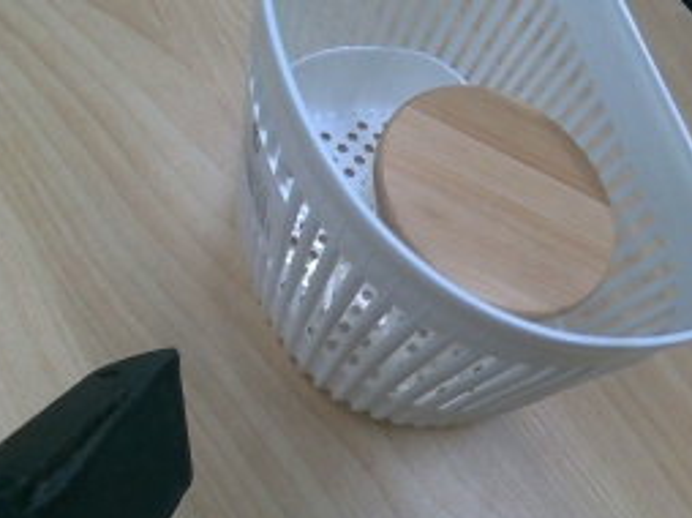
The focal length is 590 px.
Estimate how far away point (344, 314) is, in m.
0.163
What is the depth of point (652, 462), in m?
0.247
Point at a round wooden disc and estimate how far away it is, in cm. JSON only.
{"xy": [489, 186], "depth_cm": 14.8}
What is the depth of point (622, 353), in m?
0.129
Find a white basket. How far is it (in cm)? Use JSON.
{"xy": [412, 350], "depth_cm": 14.8}
